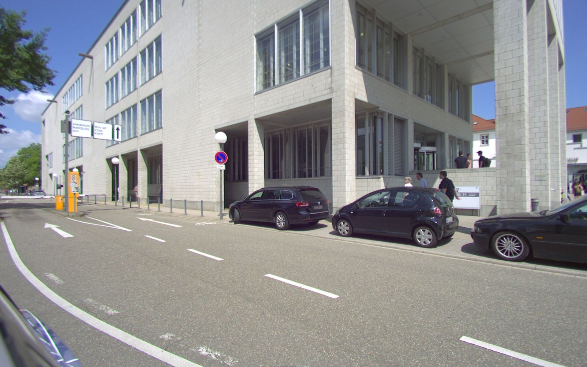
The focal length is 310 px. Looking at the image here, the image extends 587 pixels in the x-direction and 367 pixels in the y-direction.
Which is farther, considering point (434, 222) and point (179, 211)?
point (179, 211)

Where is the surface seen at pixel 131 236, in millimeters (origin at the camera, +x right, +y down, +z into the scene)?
(-5004, 1655, 9655)

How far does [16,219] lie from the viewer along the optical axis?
51.7ft

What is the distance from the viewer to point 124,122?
3106 centimetres

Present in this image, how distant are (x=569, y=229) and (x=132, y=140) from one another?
30.2 m

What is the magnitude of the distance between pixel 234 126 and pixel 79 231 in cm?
884

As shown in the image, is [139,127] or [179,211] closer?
[179,211]

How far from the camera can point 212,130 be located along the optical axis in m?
18.2

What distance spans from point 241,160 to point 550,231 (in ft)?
58.6

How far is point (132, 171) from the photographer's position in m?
37.0

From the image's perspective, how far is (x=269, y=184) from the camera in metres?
18.5

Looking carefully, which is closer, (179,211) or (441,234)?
(441,234)

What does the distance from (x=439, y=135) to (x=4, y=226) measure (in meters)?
23.1

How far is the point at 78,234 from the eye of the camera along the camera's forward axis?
10.00 metres

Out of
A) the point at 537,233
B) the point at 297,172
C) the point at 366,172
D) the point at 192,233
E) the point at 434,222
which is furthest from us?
the point at 297,172

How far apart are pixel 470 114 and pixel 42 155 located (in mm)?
96955

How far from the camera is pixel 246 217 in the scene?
12.0 m

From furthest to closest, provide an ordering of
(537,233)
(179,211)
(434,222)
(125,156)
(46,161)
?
(46,161) > (125,156) > (179,211) > (434,222) > (537,233)

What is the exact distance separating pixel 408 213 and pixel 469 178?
773 centimetres

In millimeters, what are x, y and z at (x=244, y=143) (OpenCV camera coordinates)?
(-3179, -2707, 21882)

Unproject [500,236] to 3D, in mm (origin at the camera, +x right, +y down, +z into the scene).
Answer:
(4287, 1069, 6189)

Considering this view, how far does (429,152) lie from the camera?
751 inches

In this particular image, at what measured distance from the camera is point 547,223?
5.68 metres
